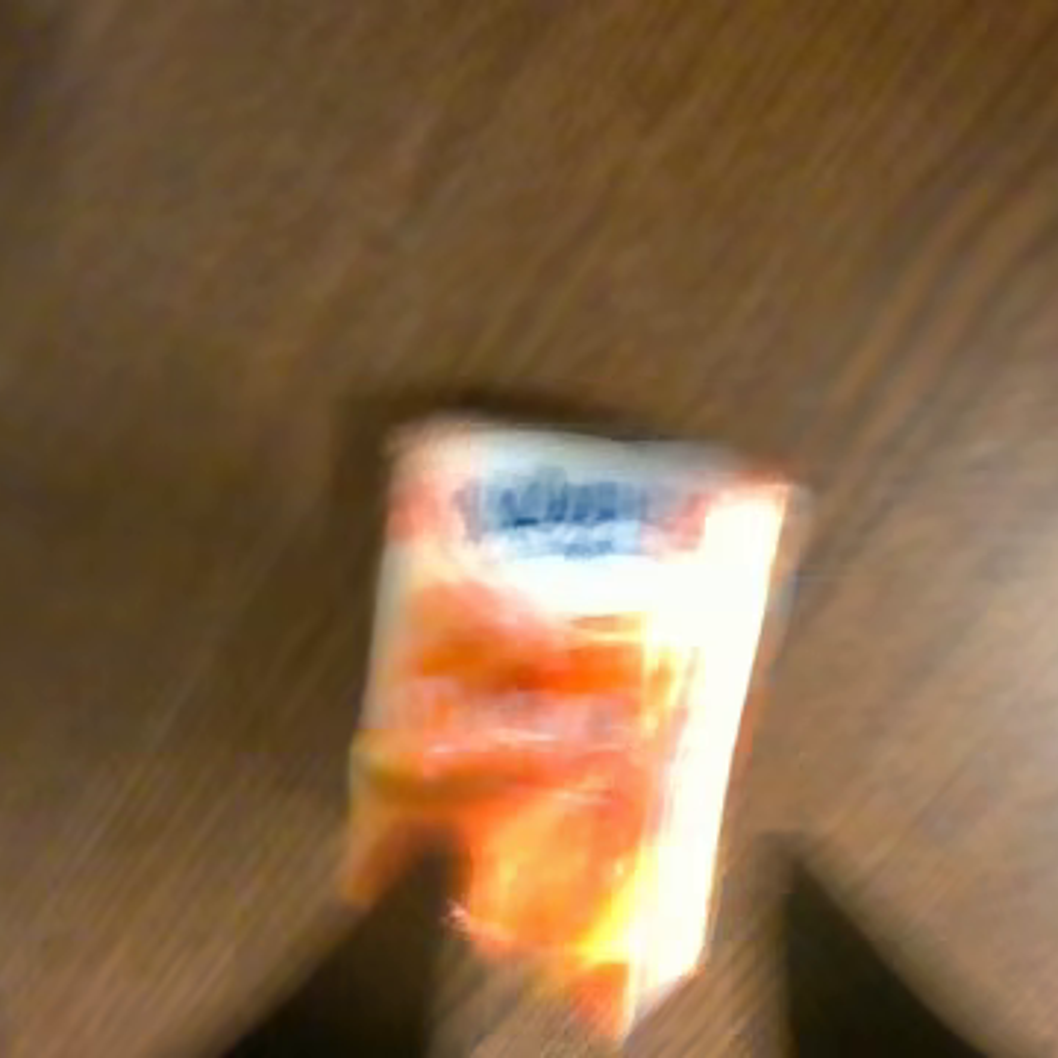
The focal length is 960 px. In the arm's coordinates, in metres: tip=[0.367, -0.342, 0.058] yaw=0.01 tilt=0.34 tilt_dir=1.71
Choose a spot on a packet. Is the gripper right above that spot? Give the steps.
Packet: pixel (589, 553)
Where the gripper would land: (615, 755)
Offset right in the image ≈ -0.004 m
Offset up in the image ≈ 0.028 m
Image right, in the arm's axes = (cos(yaw), sin(yaw)) = (cos(0.01), sin(0.01)) = (1.000, 0.010)
Image up, in the arm's axes = (-sin(yaw), cos(yaw)) = (-0.010, 1.000)
Move = offset right × image right + offset up × image up = -0.004 × (1.000, 0.010) + 0.028 × (-0.010, 1.000) = (-0.004, 0.028) m
New position = tip + move = (0.367, -0.342) + (-0.004, 0.028) = (0.363, -0.314) m
Length of the move = √((-0.004)² + 0.028²) = 0.028 m
Lined up (within 0.02 m)? 0.028 ≥ 0.02, so no
